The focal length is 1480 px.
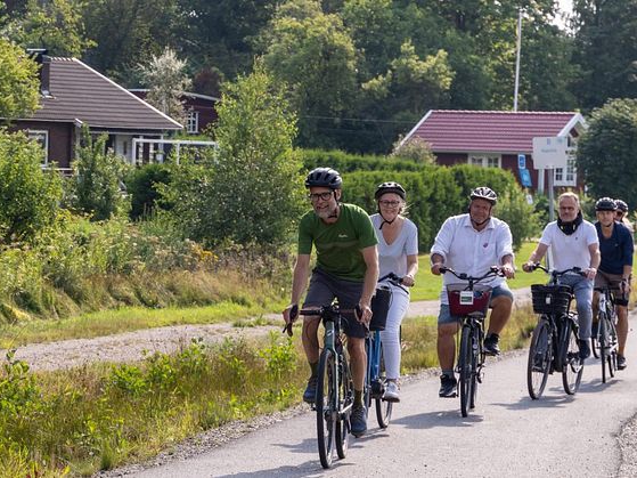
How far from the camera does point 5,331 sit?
19.3 metres

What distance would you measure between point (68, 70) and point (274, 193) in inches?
1322

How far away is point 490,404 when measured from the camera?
12.8 m

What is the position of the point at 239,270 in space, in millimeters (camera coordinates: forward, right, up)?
(26066, -1386, -563)

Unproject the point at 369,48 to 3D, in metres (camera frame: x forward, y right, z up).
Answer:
(79.35, 2.74, 10.19)

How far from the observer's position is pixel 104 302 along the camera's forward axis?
22686mm

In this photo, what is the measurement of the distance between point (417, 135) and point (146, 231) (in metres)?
38.5

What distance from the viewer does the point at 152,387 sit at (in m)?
12.4

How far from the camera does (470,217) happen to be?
12.1 metres

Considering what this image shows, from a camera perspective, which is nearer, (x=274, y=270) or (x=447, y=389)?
(x=447, y=389)

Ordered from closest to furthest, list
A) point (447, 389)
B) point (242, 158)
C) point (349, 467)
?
point (349, 467), point (447, 389), point (242, 158)

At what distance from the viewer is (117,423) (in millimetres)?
10614

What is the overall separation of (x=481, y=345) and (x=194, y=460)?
10.6 ft

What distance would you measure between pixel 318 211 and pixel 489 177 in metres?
34.6

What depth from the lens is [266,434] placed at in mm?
10845

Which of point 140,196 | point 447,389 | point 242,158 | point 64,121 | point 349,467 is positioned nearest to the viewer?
point 349,467

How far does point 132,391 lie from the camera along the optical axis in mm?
12097

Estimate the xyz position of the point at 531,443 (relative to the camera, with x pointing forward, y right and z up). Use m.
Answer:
(10.63, 1.52, -1.46)

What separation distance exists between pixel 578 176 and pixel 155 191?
29057 millimetres

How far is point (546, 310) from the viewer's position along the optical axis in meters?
13.1

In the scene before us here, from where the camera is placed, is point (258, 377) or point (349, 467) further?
point (258, 377)

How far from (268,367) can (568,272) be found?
2.95 meters
